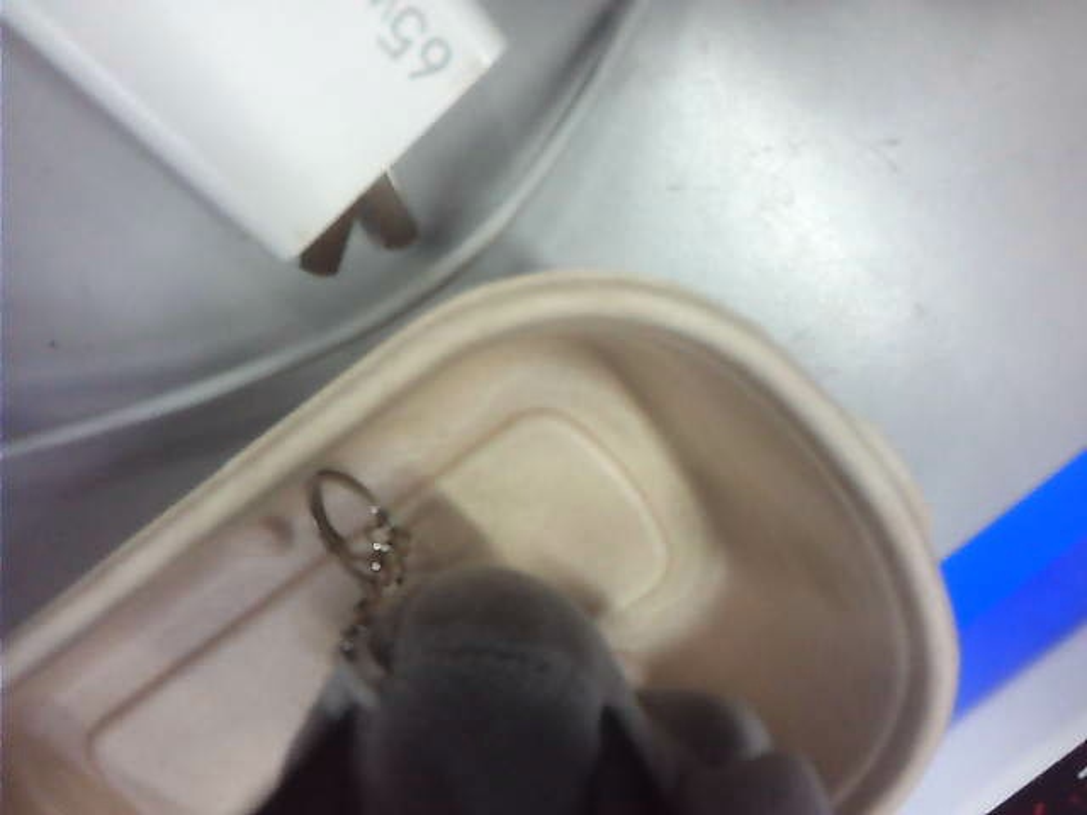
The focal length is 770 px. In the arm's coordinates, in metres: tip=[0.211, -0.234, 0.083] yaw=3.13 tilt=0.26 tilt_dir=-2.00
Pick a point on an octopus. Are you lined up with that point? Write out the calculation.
Octopus: pixel (510, 696)
Going straight down, the gripper lands at: (482, 718)
Gap right in the picture ≈ 0.003 m
Gap up in the picture ≈ 0.007 m
Picture right, in the arm's axes = (cos(yaw), sin(yaw)) = (cos(3.13), sin(3.13)) = (-1.000, 0.012)
Picture up, in the arm's axes = (-sin(yaw), cos(yaw)) = (-0.012, -1.000)
Move = gap right × picture right + gap up × picture up = 0.003 × (-1.000, 0.012) + 0.007 × (-0.012, -1.000) = (-0.003, -0.007) m
Target = tip + move = (0.211, -0.234) + (-0.003, -0.007) = (0.208, -0.241) m
Distance to move = √((-0.003)² + (-0.007)²) = 0.008 m
Lined up (within 0.02 m)? 0.008 < 0.02, so yes
